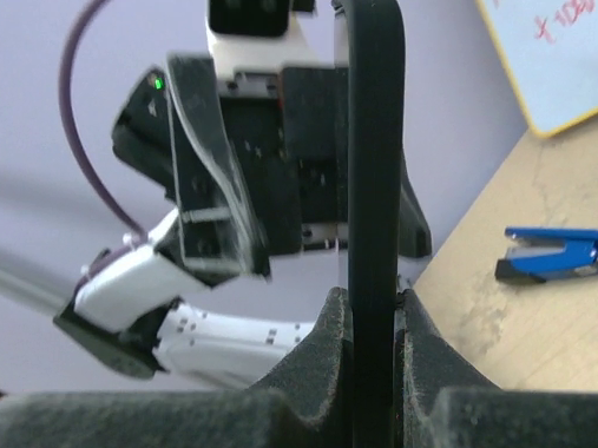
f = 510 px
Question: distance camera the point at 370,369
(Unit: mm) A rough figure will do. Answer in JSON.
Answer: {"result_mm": 102}

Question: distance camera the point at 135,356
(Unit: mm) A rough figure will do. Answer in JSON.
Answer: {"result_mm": 557}

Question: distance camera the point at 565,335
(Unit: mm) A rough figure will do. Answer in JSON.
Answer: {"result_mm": 448}

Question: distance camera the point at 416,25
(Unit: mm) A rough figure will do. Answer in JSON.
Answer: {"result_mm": 709}

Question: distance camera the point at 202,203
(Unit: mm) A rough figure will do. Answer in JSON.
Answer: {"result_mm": 254}

